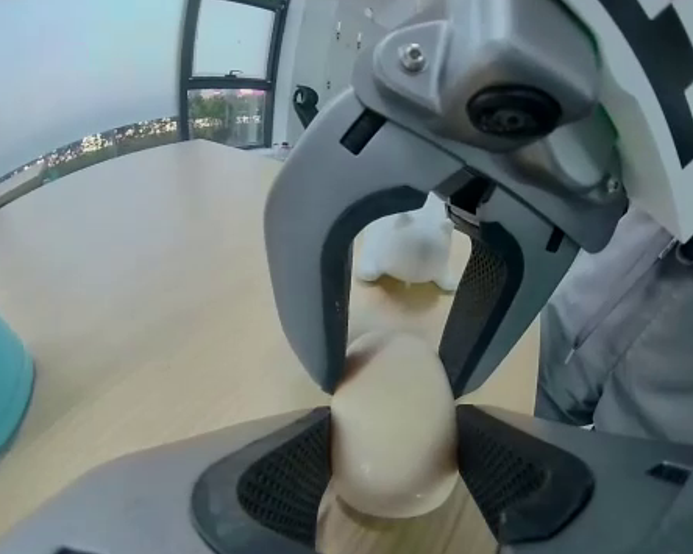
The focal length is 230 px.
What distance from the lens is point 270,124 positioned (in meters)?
2.374

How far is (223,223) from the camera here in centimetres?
32.3

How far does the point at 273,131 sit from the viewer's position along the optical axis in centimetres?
244.4

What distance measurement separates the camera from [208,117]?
1891 millimetres

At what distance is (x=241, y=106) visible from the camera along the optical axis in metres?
2.055
